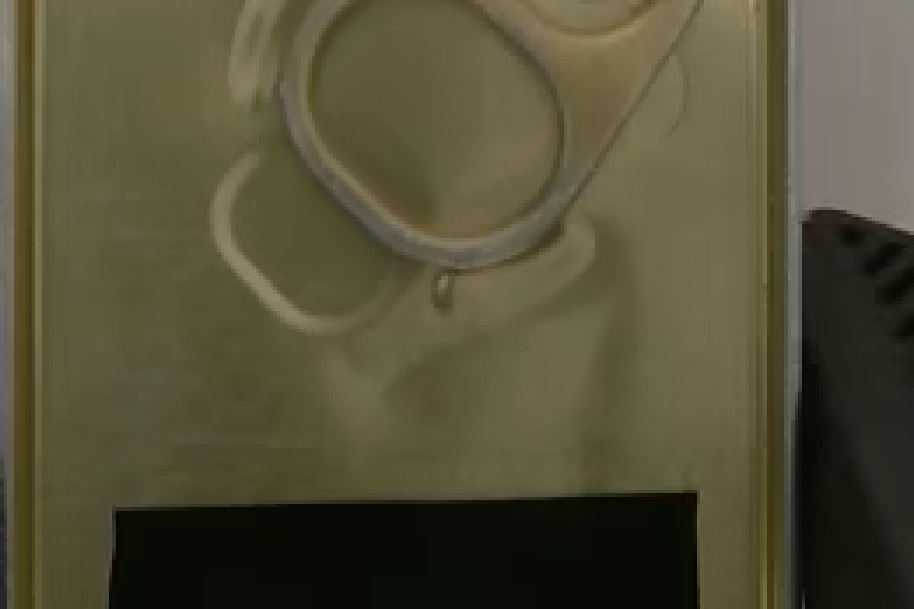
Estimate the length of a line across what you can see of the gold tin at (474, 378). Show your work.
Actual size ≈ 5.3 cm
Edges: (5, 378), (789, 378)
Size in pixels = 789 − 5 = 784 px
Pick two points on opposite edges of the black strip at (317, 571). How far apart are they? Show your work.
Actual size ≈ 3.9 cm
Edges: (111, 579), (695, 558)
Size in pixels = √((695 − 111)² + (579 − 558)²) = 584 px
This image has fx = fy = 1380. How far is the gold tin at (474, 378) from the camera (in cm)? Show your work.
Distance from the camera = focal length × actual size / size in pixels = 1380 × 5.3 / 784 = 9.3 cm
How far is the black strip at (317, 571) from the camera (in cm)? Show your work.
Distance from the camera = focal length × actual size / size in pixels = 1380 × 3.9 / 584 = 9.2 cm
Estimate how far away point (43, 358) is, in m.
0.092
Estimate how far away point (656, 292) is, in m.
0.094
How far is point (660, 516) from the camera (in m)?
0.093
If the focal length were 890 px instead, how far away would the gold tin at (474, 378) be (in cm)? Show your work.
Distance from the camera = focal length × actual size / size in pixels = 890 × 5.3 / 784 = 6.0 cm
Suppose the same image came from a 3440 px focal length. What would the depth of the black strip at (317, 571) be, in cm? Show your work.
Distance from the camera = focal length × actual size / size in pixels = 3440 × 3.9 / 584 = 23.0 cm
